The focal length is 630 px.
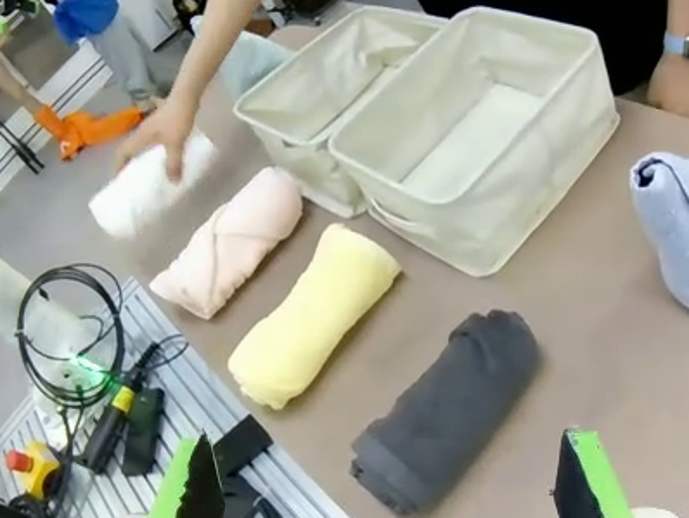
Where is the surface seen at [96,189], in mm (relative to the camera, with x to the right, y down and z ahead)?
(-1381, -381, 3298)

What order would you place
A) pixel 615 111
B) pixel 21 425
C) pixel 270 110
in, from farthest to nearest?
pixel 21 425 > pixel 270 110 > pixel 615 111

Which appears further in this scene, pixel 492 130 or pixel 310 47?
pixel 310 47

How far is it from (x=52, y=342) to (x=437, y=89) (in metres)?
0.771

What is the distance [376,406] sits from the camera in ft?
2.121

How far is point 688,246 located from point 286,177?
1.767 ft

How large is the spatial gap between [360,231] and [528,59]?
12.33 inches

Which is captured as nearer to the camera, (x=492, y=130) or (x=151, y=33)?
(x=492, y=130)

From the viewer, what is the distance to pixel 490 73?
2.751ft

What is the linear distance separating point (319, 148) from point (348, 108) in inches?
9.86

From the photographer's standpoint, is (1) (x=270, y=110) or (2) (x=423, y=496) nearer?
(2) (x=423, y=496)

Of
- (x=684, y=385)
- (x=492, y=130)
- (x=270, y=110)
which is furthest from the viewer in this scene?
(x=270, y=110)

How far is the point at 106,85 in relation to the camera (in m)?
4.200

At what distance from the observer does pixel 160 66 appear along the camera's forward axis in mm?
3694

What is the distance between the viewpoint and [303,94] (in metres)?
0.941

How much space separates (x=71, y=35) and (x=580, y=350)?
3.223m

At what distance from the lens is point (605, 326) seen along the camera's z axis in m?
0.577

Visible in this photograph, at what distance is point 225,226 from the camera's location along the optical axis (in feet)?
2.709

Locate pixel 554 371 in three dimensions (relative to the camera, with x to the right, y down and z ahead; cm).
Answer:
(20.2, 10.9, 57.6)

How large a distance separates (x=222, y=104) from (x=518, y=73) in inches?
25.17

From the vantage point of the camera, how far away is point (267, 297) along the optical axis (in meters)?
0.824

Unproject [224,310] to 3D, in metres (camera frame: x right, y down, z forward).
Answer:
(-0.165, 0.071, 0.848)

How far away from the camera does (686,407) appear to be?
49.1 centimetres
